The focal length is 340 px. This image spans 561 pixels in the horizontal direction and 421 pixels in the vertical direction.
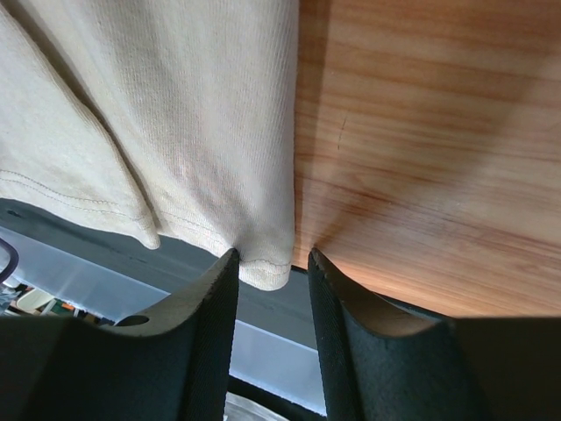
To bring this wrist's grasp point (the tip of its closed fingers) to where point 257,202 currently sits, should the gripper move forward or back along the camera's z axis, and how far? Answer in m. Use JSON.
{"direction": "back", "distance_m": 0.032}

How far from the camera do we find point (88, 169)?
0.142 m

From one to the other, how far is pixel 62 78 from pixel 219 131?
5.5cm

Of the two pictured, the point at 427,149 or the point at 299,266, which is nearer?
the point at 427,149

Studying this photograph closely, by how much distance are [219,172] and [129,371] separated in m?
0.077

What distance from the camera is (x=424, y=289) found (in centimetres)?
13.9

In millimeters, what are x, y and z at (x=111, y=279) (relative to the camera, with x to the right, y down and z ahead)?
(-159, 68, 325)

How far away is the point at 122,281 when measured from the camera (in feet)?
1.053

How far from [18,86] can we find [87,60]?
0.127ft

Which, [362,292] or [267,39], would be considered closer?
[267,39]

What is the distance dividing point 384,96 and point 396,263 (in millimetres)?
75

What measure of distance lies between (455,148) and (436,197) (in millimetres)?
19

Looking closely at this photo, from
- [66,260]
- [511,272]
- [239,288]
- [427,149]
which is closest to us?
[427,149]

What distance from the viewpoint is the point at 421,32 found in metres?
0.064

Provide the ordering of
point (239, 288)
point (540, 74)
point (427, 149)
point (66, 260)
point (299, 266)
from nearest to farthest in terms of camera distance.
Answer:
point (540, 74) < point (427, 149) < point (299, 266) < point (239, 288) < point (66, 260)

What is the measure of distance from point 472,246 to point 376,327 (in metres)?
0.059

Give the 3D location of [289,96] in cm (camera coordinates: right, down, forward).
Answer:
(0.3, -2.7, 8.3)

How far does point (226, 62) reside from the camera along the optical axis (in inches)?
3.16

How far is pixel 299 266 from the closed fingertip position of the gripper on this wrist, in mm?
21

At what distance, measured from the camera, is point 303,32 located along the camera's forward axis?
0.237 ft

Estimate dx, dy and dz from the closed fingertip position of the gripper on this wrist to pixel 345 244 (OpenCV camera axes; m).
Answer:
(0.028, -0.006, -0.015)

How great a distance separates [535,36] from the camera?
57 mm

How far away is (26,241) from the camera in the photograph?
32.9 cm

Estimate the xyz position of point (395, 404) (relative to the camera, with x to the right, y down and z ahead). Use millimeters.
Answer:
(19, 31, 53)

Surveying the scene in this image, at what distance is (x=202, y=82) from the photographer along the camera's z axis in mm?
88

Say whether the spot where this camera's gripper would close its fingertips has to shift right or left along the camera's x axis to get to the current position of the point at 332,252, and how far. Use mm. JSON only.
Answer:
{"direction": "right", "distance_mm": 24}

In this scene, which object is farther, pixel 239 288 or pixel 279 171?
pixel 239 288
